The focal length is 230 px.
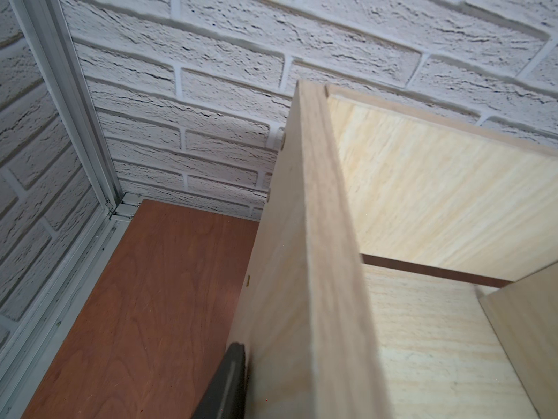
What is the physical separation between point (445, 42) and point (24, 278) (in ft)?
2.133

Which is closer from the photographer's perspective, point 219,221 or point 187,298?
point 187,298

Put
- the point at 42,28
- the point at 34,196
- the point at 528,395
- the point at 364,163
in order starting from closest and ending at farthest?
the point at 364,163, the point at 528,395, the point at 42,28, the point at 34,196

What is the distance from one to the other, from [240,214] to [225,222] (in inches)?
1.93

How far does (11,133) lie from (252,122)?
11.98 inches

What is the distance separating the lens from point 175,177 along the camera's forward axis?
470mm

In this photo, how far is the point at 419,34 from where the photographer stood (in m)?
0.288

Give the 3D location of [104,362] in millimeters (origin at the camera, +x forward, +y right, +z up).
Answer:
(306, -233, -191)

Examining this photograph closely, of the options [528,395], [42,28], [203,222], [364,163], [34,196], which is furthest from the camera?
[203,222]

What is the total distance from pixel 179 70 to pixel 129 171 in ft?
0.792

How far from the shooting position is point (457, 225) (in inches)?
5.91

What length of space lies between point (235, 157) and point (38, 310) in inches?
15.20

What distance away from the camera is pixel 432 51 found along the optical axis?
0.299 metres

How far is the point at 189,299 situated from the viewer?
1.243 feet

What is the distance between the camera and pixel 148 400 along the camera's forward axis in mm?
295

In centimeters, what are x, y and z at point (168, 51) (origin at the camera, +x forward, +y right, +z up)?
(31.2, -14.7, 19.6)

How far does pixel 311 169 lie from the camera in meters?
0.076

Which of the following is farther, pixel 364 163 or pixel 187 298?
pixel 187 298

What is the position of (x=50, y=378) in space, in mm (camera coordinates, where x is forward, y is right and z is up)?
(285, -287, -198)

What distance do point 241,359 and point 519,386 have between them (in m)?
0.219

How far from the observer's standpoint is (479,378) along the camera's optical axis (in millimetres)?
165

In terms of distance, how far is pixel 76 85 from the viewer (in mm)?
339

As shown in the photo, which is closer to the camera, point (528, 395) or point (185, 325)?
point (528, 395)
